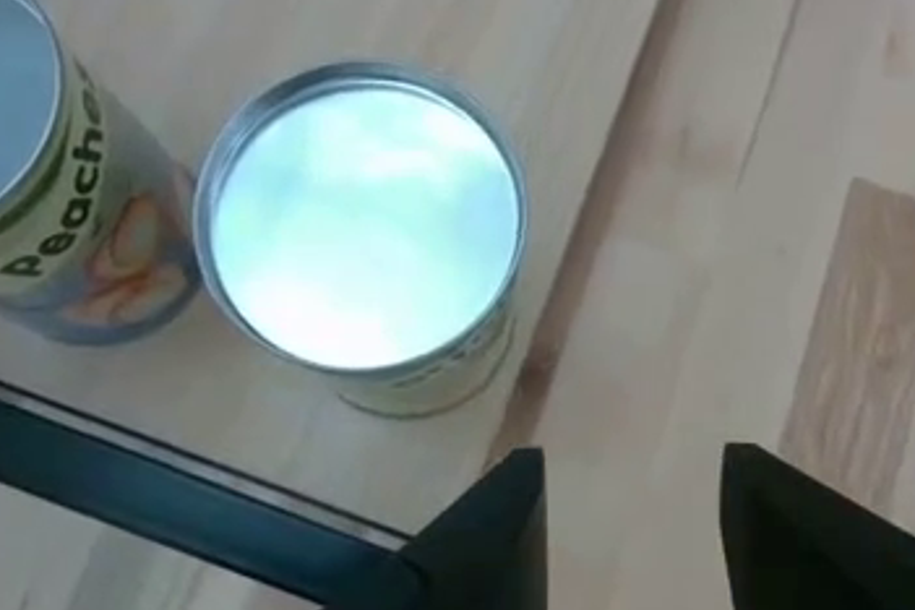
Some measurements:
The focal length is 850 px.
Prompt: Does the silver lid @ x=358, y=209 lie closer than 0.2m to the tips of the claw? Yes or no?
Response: Yes.

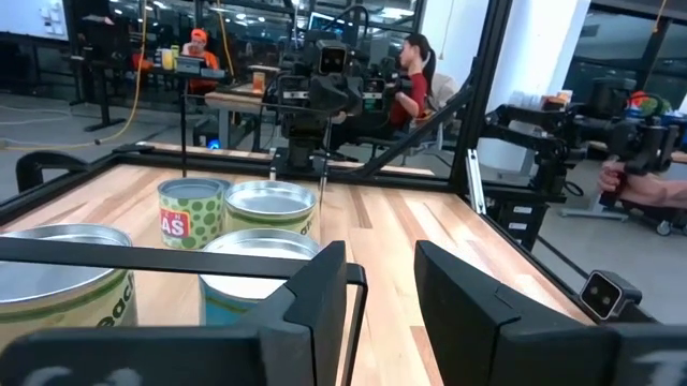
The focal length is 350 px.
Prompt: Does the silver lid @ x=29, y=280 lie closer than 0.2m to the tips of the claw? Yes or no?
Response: Yes.

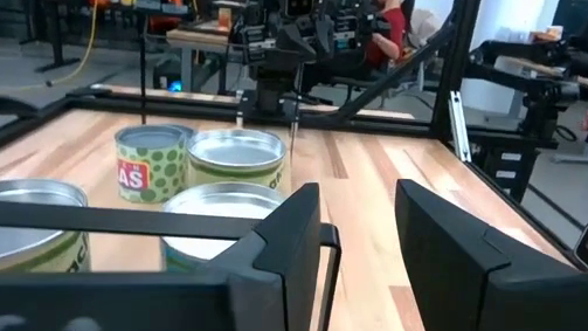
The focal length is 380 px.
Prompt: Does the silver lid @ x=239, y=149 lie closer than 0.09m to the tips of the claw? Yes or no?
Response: No.

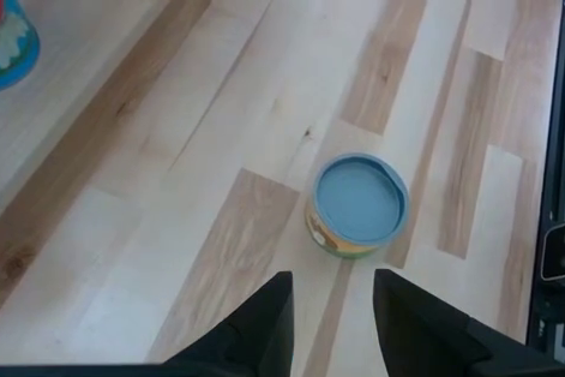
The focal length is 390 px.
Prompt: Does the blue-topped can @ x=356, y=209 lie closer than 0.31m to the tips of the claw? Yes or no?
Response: Yes.

